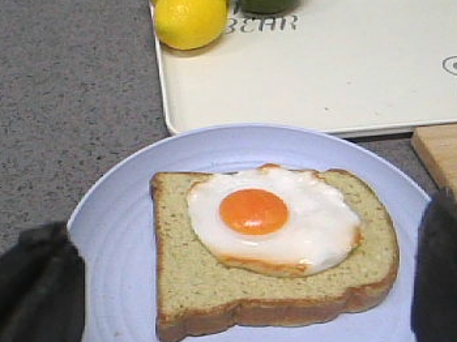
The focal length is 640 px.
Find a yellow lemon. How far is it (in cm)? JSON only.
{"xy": [191, 15], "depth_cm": 55.1}
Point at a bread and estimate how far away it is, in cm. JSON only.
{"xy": [205, 296], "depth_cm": 33.7}
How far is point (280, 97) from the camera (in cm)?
52.9
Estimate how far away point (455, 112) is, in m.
0.521
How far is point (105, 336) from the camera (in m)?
0.327
